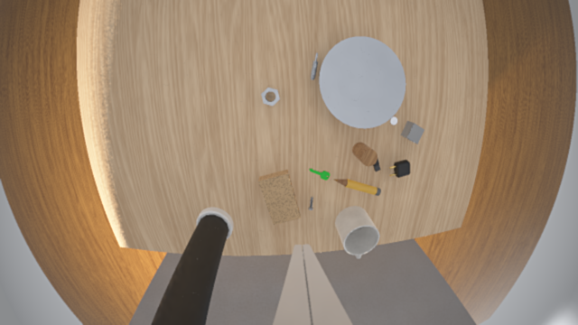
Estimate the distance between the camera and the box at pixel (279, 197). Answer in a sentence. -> The camera is 47.9 centimeters from the box at pixel (279, 197).
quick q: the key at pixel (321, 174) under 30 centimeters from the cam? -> No
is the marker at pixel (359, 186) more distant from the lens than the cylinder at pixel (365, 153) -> Yes
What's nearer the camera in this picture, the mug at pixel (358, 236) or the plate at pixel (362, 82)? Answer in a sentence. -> The plate is the nearer one.
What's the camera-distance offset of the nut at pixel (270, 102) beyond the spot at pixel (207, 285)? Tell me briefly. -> 11.2 centimeters farther.
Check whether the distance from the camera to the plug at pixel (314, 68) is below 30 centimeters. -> No
